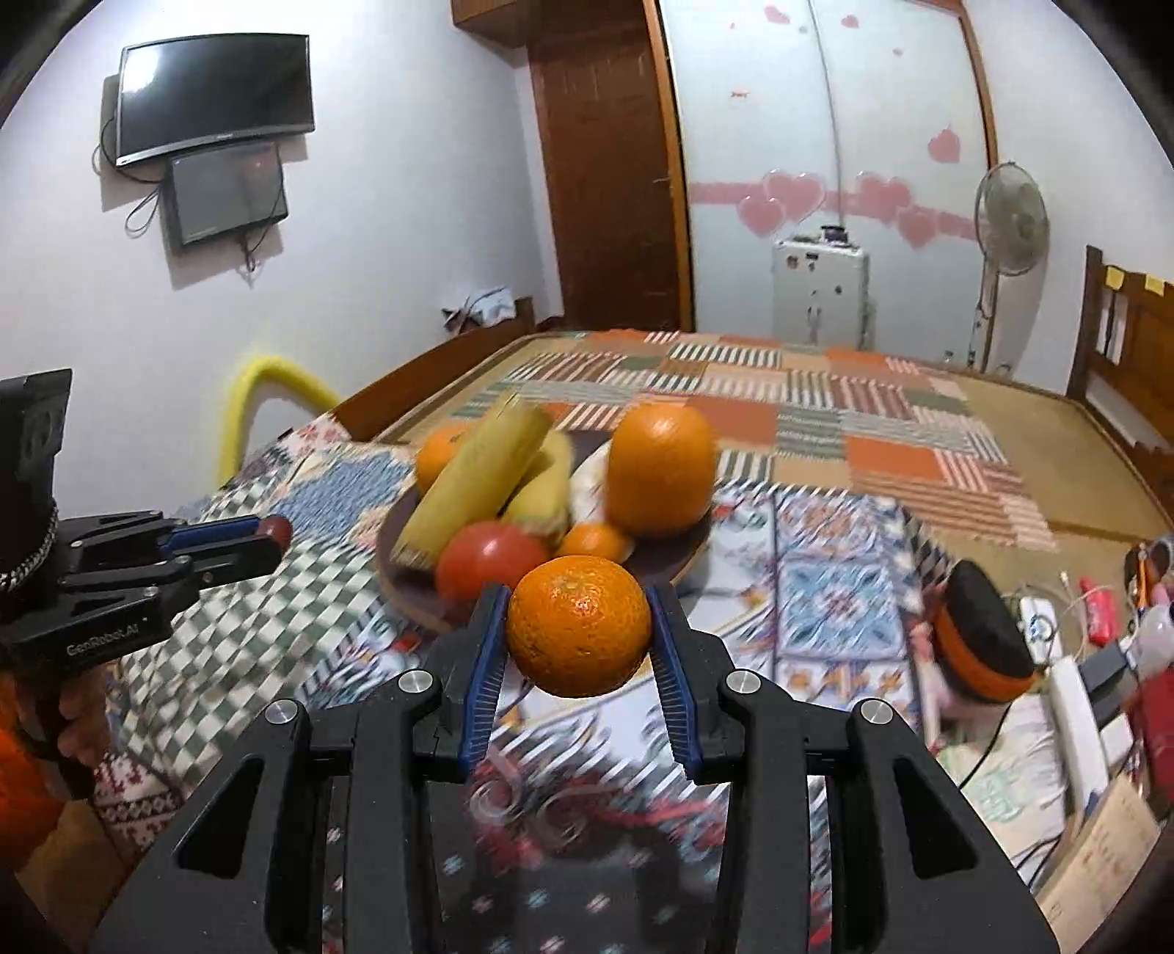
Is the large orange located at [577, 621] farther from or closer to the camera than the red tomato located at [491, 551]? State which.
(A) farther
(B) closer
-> B
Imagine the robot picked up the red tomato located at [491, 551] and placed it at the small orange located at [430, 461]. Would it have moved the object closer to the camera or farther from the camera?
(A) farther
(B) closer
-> A
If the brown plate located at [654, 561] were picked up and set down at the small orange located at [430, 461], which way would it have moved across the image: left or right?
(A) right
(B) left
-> B
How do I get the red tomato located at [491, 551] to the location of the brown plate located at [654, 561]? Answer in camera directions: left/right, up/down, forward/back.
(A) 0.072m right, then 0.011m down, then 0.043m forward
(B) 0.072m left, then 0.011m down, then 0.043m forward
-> A
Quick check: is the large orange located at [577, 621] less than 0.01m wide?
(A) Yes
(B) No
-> B
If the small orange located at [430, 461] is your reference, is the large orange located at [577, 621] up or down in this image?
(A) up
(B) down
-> B
